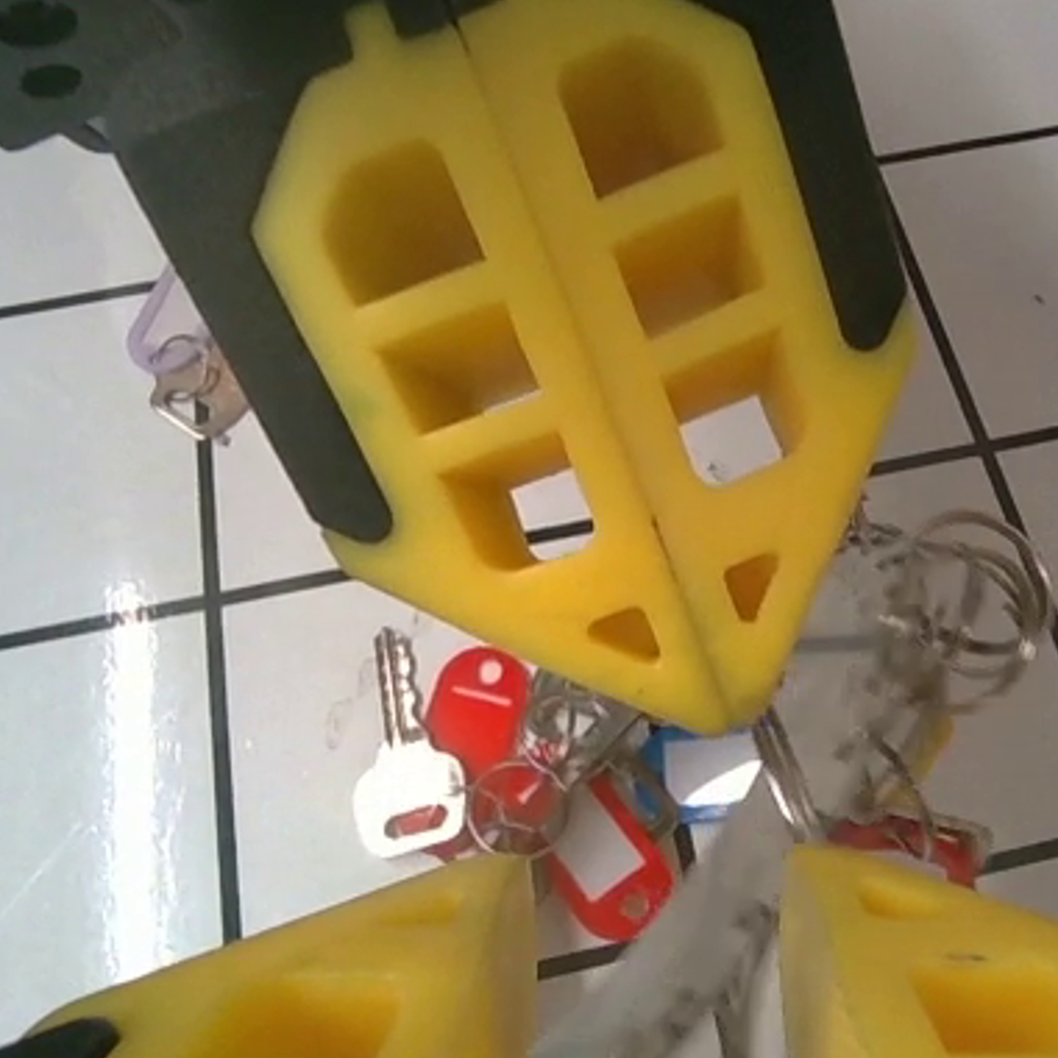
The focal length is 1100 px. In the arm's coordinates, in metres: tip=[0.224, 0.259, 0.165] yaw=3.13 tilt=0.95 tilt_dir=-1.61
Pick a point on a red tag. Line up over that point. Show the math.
Red tag: pixel (611, 870)
Where the gripper would land: (632, 1013)
Gap right in the picture ≈ -0.004 m
Gap up in the picture ≈ 0.028 m
Picture right, in the arm's axes = (cos(yaw), sin(yaw)) = (cos(3.13), sin(3.13)) = (-1.000, 0.012)
Picture up, in the arm's axes = (-sin(yaw), cos(yaw)) = (-0.012, -1.000)
Move = gap right × picture right + gap up × picture up = -0.004 × (-1.000, 0.012) + 0.028 × (-0.012, -1.000) = (0.004, -0.028) m
Goal = tip + move = (0.224, 0.259) + (0.004, -0.028) = (0.228, 0.231) m
Distance to move = √(0.004² + (-0.028)²) = 0.028 m
Lined up before moving (within 0.02 m)? 0.028 ≥ 0.02, so no
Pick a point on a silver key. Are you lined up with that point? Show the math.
Silver key: pixel (410, 778)
Where the gripper would land: (632, 1013)
Gap right in the picture ≈ -0.051 m
Gap up in the picture ≈ 0.049 m
Picture right, in the arm's axes = (cos(yaw), sin(yaw)) = (cos(3.13), sin(3.13)) = (-1.000, 0.012)
Picture up, in the arm's axes = (-sin(yaw), cos(yaw)) = (-0.012, -1.000)
Move = gap right × picture right + gap up × picture up = -0.051 × (-1.000, 0.012) + 0.049 × (-0.012, -1.000) = (0.050, -0.050) m
Goal = tip + move = (0.224, 0.259) + (0.050, -0.050) = (0.274, 0.209) m
Distance to move = √(0.050² + (-0.050)²) = 0.071 m
Lined up (within 0.02 m)? 0.071 ≥ 0.02, so no
